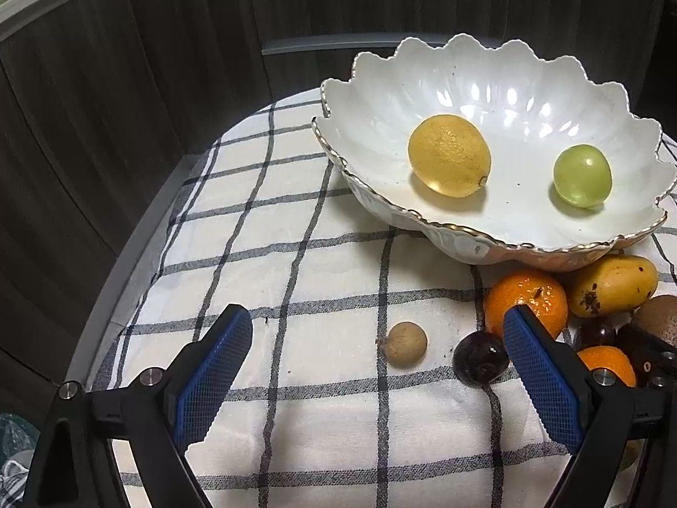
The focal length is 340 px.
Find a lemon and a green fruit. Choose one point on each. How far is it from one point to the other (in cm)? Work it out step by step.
Lemon: pixel (449, 156), depth: about 21.3 cm
Green fruit: pixel (582, 173), depth: about 20.7 cm
Gap in the image plane: about 10.0 cm
Depth gap = 21.3 - 20.7 = 0.6 cm
Straight-line distance = sqrt(gap in the image plane^2 + depth gap^2) = sqrt(10.0^2 + 0.6^2) = 10.0 cm
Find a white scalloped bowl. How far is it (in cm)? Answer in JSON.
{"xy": [531, 106], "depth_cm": 31.9}
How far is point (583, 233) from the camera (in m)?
0.212
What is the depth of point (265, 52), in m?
0.751
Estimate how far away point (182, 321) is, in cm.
19.1
